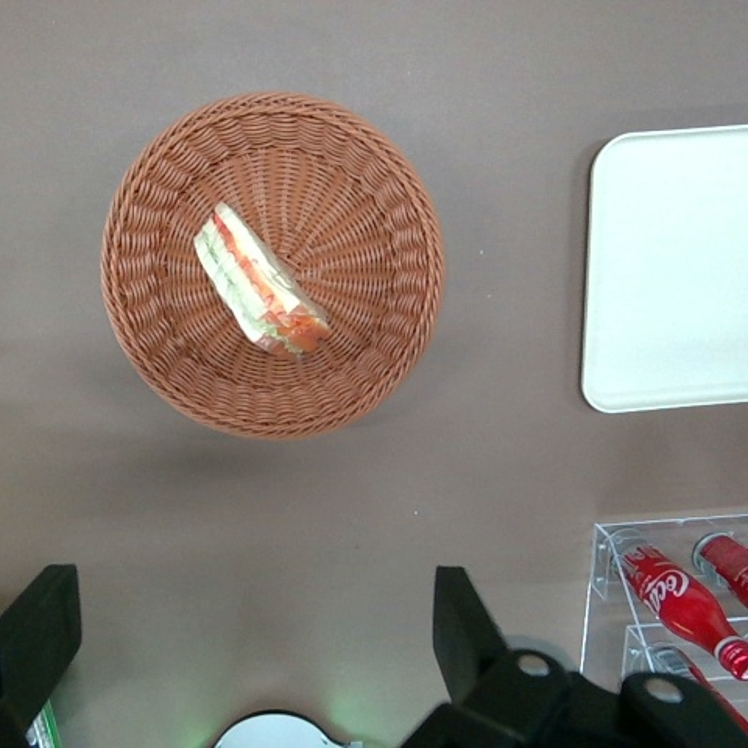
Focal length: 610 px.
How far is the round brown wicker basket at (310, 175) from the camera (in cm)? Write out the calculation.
True size ≈ 28.9 cm
Opposite edges: (272, 94), (272, 437)
Apparent size = 437 - 94 = 343 px
Distance from the camera = focal length × true size / apparent size = 610 × 28.9 / 343 = 51.4 cm
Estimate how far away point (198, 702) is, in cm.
69.2
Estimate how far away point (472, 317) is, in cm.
58.7
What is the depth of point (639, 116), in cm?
54.3
